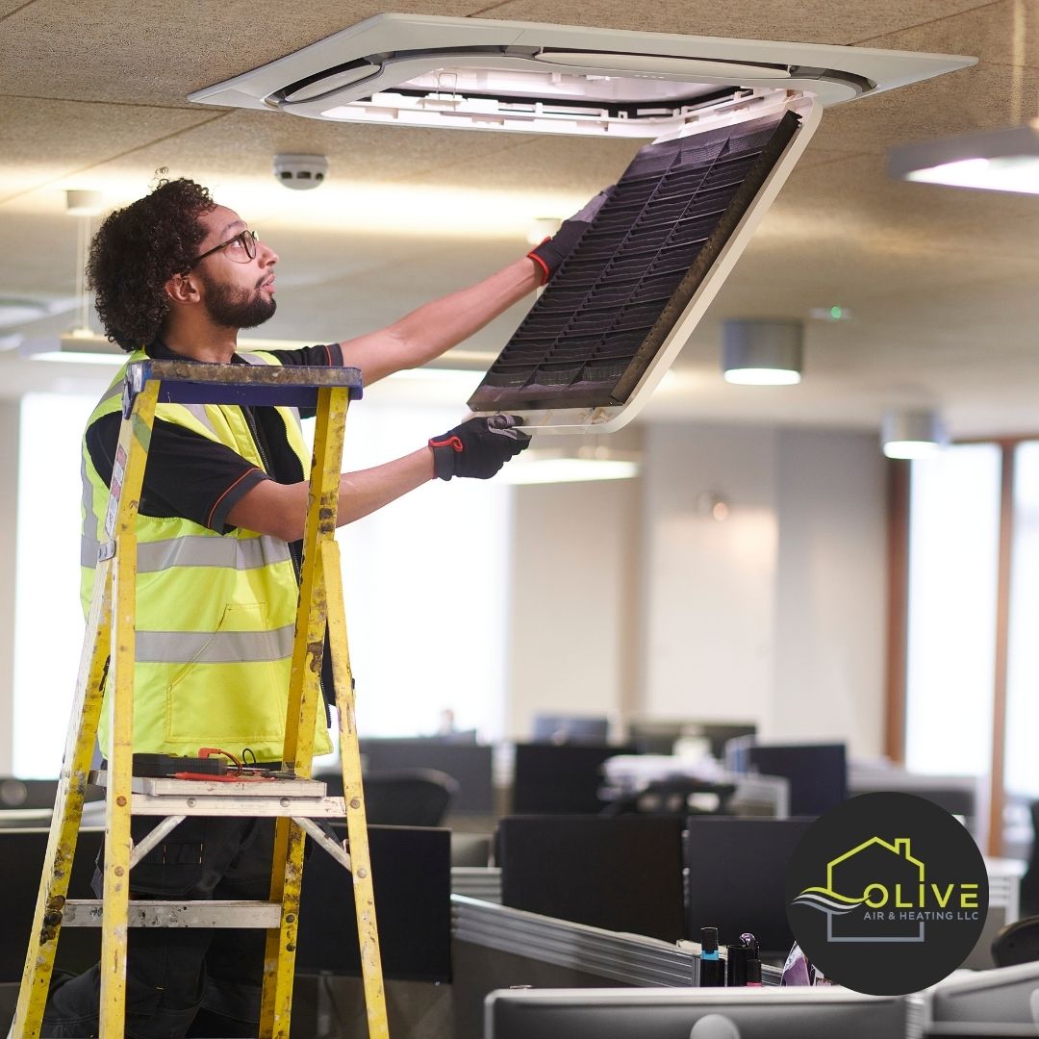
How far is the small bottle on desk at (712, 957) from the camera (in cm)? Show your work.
Endpoints: (712, 927), (711, 987)
Physical size ~ 9.3 cm
Size in pixels = sqrt((712 - 711)**2 + (987 - 927)**2) = 60 px
Focal length ~ 3100 px
Depth = focal length * physical size / size in pixels = 3100 * 9.3 / 60 = 480.5 cm
